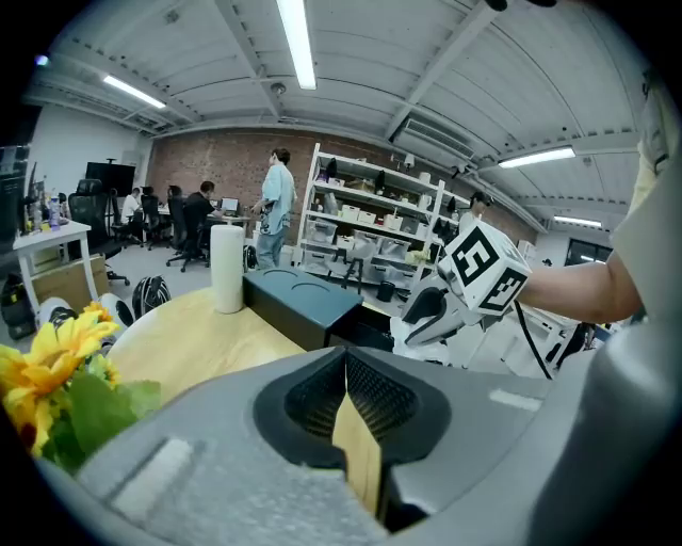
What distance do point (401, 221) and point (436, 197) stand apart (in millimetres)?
736

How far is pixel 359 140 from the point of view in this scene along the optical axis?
2.485m

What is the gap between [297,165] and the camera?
8.394 ft

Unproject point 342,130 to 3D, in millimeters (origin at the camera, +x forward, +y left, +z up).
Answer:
(2349, 11, 2494)

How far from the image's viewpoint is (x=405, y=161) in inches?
85.74

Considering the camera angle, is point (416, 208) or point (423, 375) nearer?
point (423, 375)

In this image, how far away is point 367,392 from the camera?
7.9 centimetres

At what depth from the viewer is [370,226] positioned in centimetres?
238.7

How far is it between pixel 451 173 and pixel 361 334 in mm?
3735

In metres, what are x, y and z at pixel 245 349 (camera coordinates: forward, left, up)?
(0.221, 0.157, -0.128)

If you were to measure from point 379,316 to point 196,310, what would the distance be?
0.385 m

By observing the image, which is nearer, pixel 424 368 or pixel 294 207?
pixel 424 368

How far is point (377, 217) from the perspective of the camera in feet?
8.742

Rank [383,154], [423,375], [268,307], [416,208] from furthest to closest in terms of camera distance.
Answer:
[383,154]
[416,208]
[268,307]
[423,375]

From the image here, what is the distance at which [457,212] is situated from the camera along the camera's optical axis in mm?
2513

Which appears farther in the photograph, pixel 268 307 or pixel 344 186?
pixel 344 186

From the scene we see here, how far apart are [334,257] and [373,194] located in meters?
1.091

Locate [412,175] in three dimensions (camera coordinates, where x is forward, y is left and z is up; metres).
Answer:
(2.655, -1.318, 1.792)

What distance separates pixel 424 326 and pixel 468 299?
3.55 inches

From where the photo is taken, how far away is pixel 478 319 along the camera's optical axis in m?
0.149

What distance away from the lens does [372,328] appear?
0.344 metres

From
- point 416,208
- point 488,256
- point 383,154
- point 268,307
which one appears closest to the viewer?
point 488,256

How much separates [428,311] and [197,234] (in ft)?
9.357
